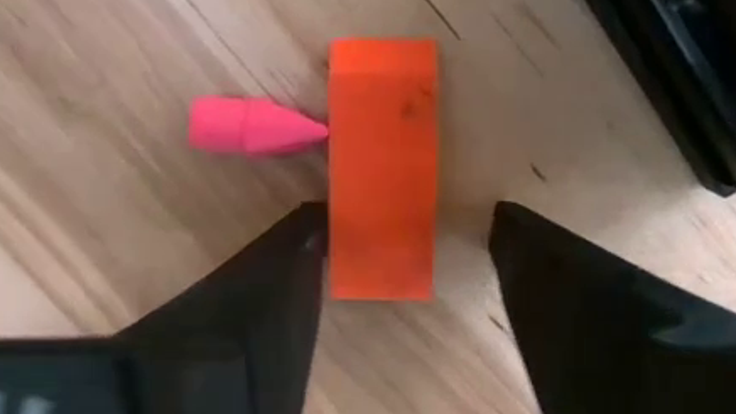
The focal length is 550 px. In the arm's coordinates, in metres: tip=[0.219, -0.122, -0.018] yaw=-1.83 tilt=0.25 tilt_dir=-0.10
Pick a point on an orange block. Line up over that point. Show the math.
Orange block: pixel (382, 168)
Going straight down, the gripper lands at: (418, 220)
Gap right in the image ≈ -0.006 m
Gap up in the image ≈ 0.013 m
Image right, in the arm's axes = (cos(yaw), sin(yaw)) = (cos(-1.83), sin(-1.83)) = (-0.256, -0.967)
Image up, in the arm's axes = (-sin(yaw), cos(yaw)) = (0.967, -0.256)
Move = gap right * image right + gap up * image up = -0.006 * (-0.256, -0.967) + 0.013 * (0.967, -0.256) = (0.014, 0.002) m
Goal = tip + move = (0.219, -0.122) + (0.014, 0.002) = (0.233, -0.120) m
Distance to move = sqrt(0.014^2 + 0.002^2) = 0.014 m
Lined up already (within 0.02 m)? 0.014 < 0.02, so yes
